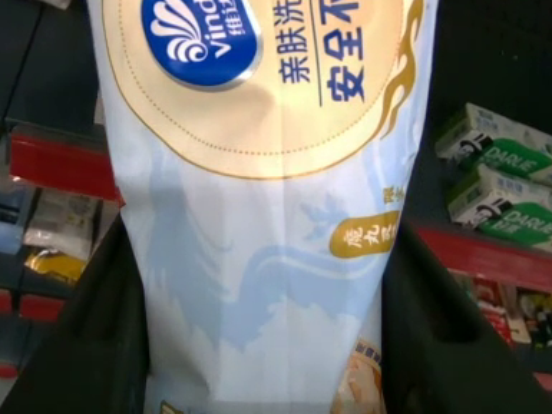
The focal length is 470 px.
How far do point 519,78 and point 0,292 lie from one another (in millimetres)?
766

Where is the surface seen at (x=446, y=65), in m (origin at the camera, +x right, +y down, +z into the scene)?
(0.200, -0.170, 0.597)

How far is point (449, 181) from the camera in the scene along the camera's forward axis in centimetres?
50.6

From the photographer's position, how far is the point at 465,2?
1.987 feet

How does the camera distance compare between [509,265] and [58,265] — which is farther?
[58,265]

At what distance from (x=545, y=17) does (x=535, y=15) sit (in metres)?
0.015

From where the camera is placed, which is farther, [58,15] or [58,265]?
[58,265]

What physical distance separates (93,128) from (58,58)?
0.073 m

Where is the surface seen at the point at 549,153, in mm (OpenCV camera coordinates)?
(264, -52, 500)

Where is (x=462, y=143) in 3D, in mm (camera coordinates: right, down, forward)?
(183, -63, 501)

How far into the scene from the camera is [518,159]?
503 millimetres

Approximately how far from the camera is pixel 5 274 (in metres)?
0.654

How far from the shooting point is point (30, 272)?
67.1cm

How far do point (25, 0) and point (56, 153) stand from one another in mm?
157

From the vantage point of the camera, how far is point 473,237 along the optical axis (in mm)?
476

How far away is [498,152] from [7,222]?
2.076 feet

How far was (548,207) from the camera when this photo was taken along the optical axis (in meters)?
0.456

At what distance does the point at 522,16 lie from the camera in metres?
0.625

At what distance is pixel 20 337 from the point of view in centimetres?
96.0

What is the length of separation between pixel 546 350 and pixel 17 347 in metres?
1.060
